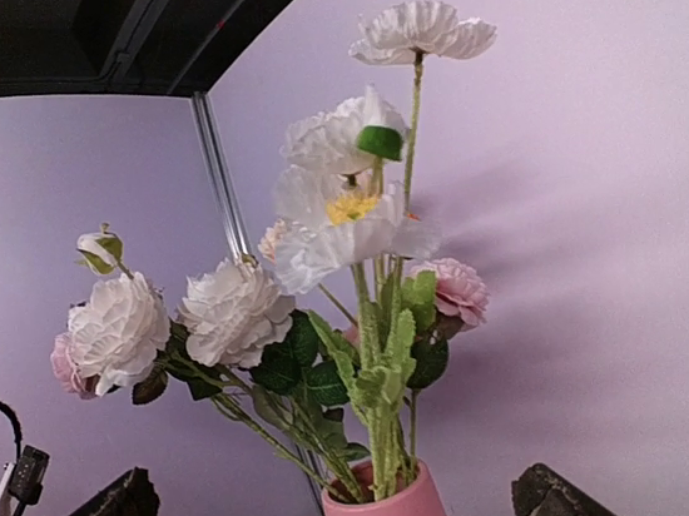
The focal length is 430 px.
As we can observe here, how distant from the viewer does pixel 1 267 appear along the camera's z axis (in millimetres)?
518

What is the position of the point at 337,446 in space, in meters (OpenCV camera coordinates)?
(-0.005, 0.144, 0.303)

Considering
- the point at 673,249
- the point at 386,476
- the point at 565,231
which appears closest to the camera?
the point at 386,476

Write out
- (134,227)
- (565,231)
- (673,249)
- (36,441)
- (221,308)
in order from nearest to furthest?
(221,308)
(673,249)
(565,231)
(36,441)
(134,227)

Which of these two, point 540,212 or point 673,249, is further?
point 540,212

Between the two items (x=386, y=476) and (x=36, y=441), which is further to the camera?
(x=36, y=441)

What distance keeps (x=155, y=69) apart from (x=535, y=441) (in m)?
3.464

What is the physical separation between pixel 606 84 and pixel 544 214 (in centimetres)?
16.8

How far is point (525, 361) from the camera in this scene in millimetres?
488

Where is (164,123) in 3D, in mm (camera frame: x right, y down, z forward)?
(-374, -285, 807)

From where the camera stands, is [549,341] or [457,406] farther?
[457,406]

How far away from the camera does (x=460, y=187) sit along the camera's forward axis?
1.707ft

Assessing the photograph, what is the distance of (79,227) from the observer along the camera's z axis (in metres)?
0.631

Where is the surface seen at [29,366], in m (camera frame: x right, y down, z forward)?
(-0.481, 0.163, 0.510)

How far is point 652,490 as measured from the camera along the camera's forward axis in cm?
37.2

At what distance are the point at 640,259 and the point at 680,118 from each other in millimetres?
158

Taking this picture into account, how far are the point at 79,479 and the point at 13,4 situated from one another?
3.013 metres

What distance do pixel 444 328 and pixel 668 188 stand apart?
11.55 inches

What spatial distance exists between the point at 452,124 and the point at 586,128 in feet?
0.564

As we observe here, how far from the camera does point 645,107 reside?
13.84 inches

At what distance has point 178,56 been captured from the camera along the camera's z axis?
293.7 cm

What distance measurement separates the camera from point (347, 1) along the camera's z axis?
0.581 meters

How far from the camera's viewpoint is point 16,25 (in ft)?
6.732
